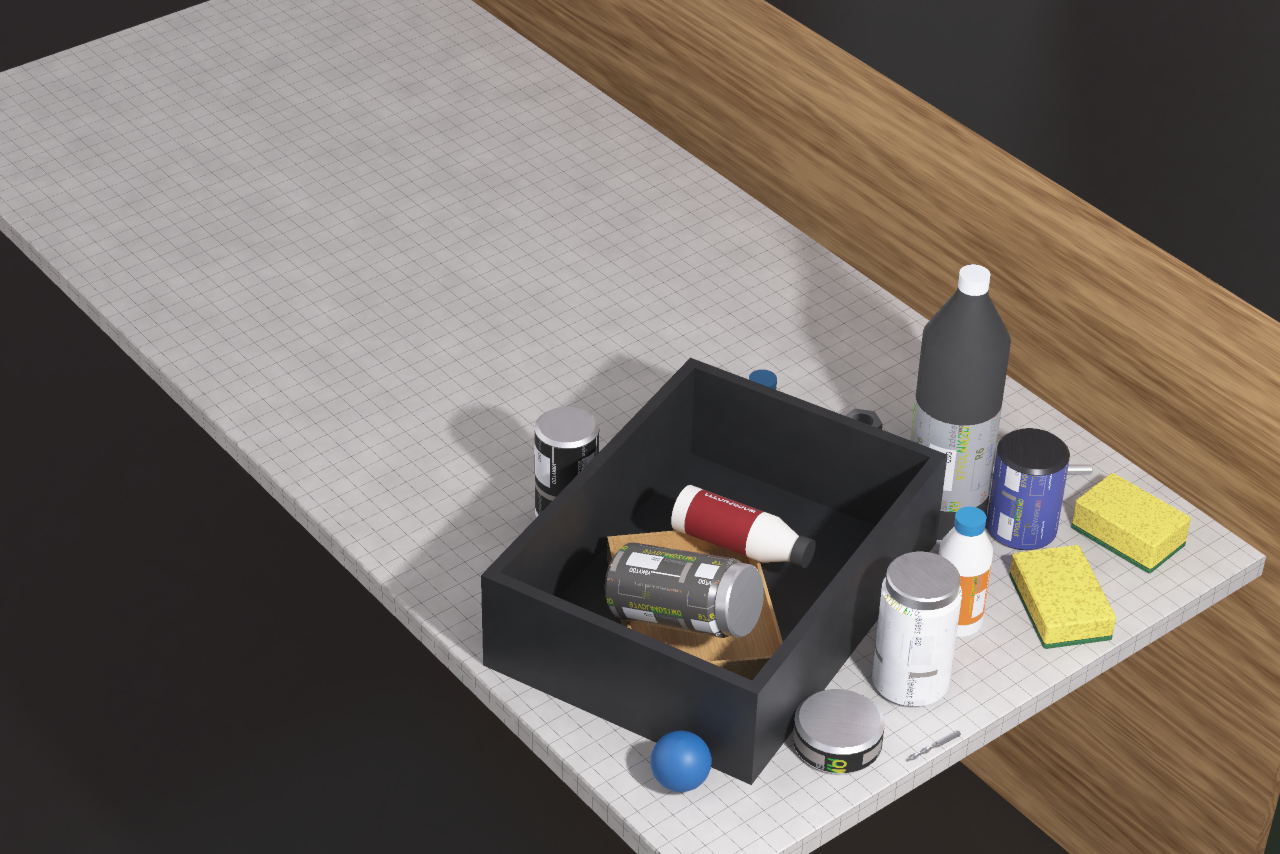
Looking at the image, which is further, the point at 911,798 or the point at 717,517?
the point at 911,798

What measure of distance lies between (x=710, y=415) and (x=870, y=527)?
0.207 m

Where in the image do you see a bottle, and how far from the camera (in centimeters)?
(739,528), 253.9 centimeters

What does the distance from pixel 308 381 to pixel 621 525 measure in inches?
16.78

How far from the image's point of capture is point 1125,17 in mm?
5022

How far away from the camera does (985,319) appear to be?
98.46 inches

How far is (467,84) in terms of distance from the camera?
3327 millimetres

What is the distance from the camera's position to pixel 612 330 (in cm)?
292.2

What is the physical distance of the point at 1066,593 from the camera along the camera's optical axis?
2548mm

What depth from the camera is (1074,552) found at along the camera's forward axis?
2596 mm

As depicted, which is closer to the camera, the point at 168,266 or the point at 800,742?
the point at 800,742

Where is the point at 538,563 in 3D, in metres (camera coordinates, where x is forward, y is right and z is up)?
(2.497, -0.099, -0.134)

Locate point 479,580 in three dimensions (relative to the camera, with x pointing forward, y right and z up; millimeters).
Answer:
(2591, -163, -156)

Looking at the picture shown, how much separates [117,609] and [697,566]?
1485 millimetres

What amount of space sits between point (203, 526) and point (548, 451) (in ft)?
4.412

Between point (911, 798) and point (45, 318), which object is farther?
point (45, 318)

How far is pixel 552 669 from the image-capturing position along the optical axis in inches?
96.17

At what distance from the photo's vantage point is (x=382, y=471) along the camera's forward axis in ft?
8.925
